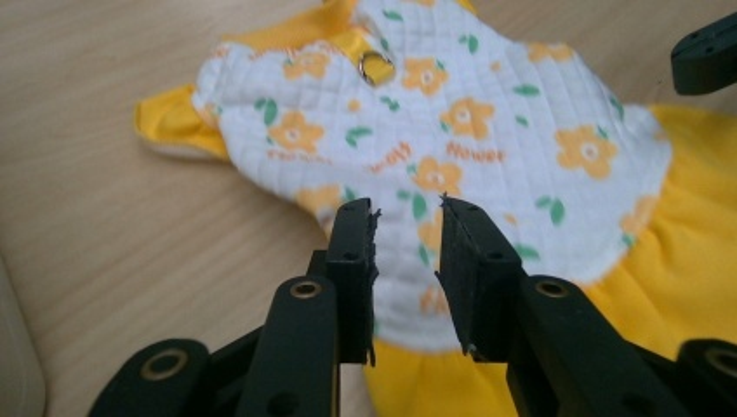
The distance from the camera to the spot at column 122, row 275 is 16.9 centimeters.
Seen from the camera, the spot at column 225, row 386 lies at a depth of 6.4 centimeters.
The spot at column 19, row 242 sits 17.8 centimeters from the camera.
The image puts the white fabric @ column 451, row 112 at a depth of 21.0 centimeters.
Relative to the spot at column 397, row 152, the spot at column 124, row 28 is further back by 8.0 centimeters.
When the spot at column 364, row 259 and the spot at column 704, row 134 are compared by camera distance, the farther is the spot at column 704, row 134.
